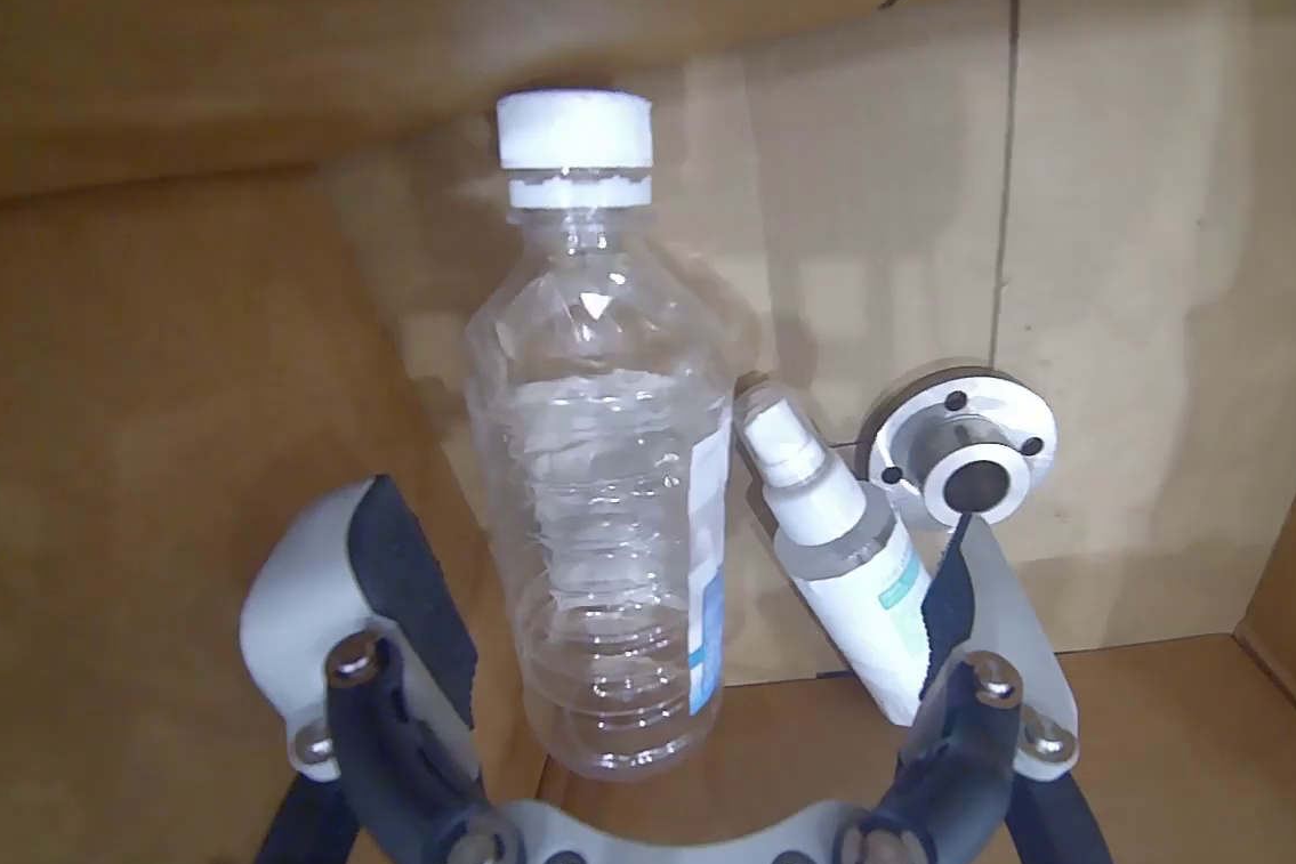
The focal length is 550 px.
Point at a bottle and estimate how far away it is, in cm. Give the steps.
Pixel: (840, 543)
Endpoints: (792, 581), (896, 512)
Size in the image = sqrt((896 - 792)^2 + (581 - 512)^2) = 125 px
Physical size: about 3.9 cm
Distance from the camera = focal length * physical size / size in the image = 550 * 3.9 / 125 = 17.2 cm
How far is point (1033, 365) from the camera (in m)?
0.165
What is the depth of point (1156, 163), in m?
0.137
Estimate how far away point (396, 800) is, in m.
0.067
